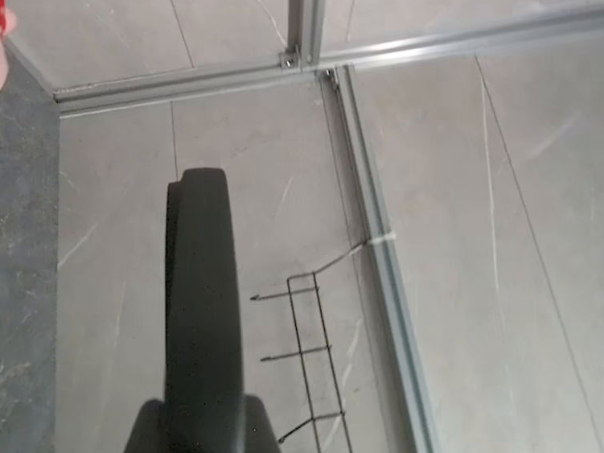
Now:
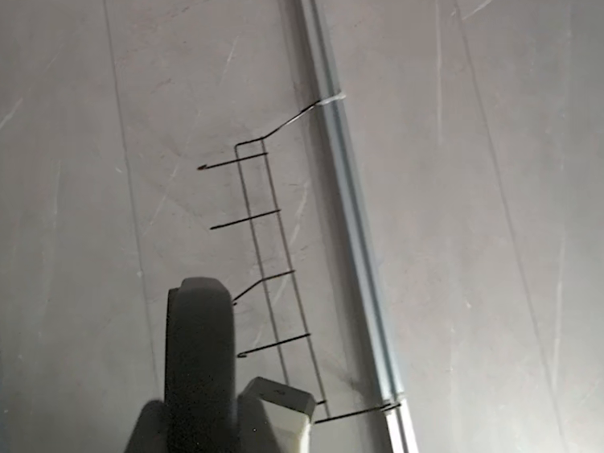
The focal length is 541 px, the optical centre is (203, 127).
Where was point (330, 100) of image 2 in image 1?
[381, 239]
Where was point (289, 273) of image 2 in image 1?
[340, 415]
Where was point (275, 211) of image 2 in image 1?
[326, 347]
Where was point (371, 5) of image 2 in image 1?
[420, 150]
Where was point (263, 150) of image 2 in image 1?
[314, 285]
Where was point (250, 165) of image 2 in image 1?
[302, 299]
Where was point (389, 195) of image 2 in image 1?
[444, 340]
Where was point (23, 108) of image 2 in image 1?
[97, 232]
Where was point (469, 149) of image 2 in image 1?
[528, 297]
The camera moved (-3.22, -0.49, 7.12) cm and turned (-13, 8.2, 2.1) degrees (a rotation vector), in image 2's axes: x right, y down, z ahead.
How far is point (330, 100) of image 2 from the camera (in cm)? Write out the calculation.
In image 1: (381, 239)
Lens distortion: small, but non-square pixels can throw off triangulation
Depth by eye ≈ 73.7 cm
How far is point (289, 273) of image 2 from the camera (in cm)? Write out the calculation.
In image 1: (340, 415)
Lens distortion: small, but non-square pixels can throw off triangulation
Depth by eye ≈ 72.0 cm
